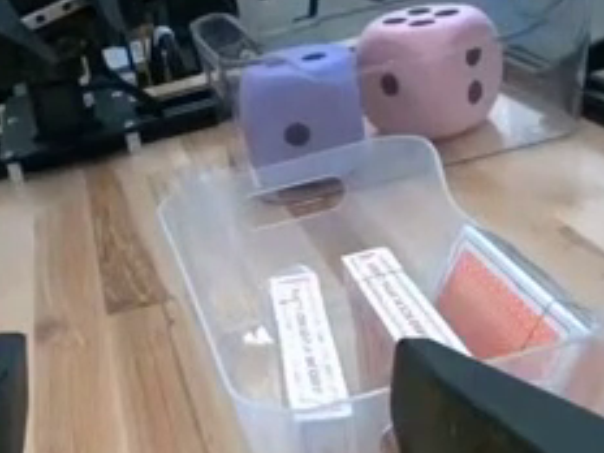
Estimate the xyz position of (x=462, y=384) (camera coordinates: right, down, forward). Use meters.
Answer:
(0.016, 0.017, 0.095)

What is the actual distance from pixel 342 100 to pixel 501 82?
0.140 metres

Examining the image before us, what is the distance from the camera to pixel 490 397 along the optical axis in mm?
92

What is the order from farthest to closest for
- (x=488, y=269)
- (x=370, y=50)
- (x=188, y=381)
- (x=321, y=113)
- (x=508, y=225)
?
(x=370, y=50) → (x=321, y=113) → (x=508, y=225) → (x=188, y=381) → (x=488, y=269)

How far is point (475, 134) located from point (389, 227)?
8.52 inches

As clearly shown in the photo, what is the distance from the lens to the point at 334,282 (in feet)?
1.237

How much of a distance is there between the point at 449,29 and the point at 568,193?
151 mm

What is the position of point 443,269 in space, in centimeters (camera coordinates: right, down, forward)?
(5.9, 1.9, 38.3)

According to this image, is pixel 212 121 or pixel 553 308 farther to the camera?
pixel 212 121

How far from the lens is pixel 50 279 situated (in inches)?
21.15

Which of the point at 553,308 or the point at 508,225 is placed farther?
the point at 508,225

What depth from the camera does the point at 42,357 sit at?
45.2 centimetres

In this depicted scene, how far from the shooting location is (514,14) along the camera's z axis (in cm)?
65.0

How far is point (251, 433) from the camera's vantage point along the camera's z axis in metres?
0.282

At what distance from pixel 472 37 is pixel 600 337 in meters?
0.372

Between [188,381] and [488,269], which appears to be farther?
[188,381]

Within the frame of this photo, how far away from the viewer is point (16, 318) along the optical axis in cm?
49.5

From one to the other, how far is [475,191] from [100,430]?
296 millimetres

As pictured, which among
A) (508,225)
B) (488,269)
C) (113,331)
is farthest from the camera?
(508,225)

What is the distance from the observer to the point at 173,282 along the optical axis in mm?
513

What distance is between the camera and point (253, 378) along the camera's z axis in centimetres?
41.5

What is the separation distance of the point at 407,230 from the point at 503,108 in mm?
249

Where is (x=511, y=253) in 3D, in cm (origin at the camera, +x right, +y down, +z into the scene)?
(8.1, 1.1, 35.9)
